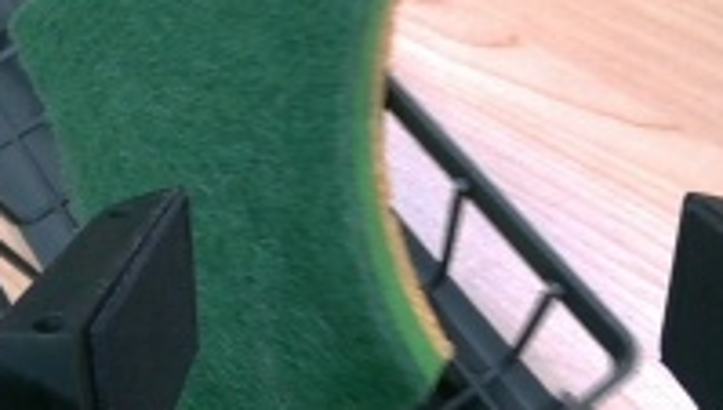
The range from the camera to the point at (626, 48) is 28.6 cm.
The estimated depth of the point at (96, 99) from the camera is 15.4 cm.
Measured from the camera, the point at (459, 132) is 27.4 cm away.
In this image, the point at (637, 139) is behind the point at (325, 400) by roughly 11.8 cm.
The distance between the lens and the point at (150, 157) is 15.3 cm.
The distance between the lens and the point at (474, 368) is 21.0 cm.
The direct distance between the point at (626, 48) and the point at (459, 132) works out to 7.1 cm.
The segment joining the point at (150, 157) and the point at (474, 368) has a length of 10.5 cm.
